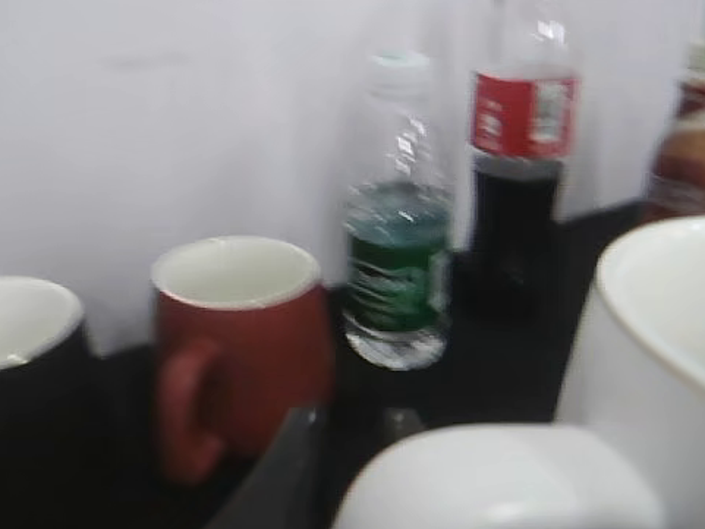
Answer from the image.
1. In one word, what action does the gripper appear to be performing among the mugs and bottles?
Reaching
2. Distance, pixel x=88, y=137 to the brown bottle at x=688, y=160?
approx. 0.371 m
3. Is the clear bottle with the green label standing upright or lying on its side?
The bottle is standing upright.
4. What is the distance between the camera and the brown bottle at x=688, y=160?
approx. 0.479 m
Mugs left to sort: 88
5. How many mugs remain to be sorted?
There are 88 mugs left to sort.
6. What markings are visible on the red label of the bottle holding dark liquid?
White markings and a pale panel
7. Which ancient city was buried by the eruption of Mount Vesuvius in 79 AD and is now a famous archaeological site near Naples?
The city was Pompeii.
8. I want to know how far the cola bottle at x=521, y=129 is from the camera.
approx. 0.411 m
